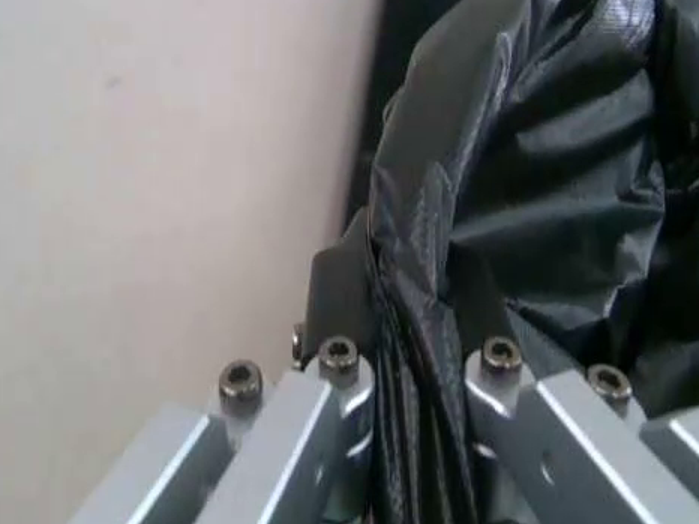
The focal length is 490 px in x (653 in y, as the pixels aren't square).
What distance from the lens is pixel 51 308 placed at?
35.3cm

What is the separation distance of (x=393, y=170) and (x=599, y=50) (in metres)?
0.075

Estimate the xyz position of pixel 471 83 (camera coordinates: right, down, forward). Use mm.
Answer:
(30, -33, 118)

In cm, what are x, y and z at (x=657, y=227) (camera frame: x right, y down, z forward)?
(9.7, -0.8, 15.1)

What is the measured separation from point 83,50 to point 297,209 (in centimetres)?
16.5

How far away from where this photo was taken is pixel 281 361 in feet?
1.389

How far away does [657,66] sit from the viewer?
0.151 metres

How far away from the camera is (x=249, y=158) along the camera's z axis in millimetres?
354

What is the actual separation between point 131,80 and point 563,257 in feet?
0.919

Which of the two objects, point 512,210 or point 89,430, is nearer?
point 512,210

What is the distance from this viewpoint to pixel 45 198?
325mm

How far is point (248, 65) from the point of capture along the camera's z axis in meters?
0.330

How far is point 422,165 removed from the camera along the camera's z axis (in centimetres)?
11.2

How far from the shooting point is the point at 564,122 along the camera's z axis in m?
0.143

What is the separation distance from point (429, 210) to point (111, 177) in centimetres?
29.1

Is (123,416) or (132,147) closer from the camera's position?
(132,147)

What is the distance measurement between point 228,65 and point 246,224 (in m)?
0.091

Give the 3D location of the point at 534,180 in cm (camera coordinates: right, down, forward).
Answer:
(5.5, -1.8, 14.3)

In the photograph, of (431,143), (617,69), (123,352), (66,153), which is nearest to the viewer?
(431,143)

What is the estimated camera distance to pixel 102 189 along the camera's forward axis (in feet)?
1.092

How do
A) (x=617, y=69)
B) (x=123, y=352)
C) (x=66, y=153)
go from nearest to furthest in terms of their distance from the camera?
1. (x=617, y=69)
2. (x=66, y=153)
3. (x=123, y=352)

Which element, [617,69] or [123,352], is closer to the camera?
[617,69]

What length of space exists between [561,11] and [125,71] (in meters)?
0.273
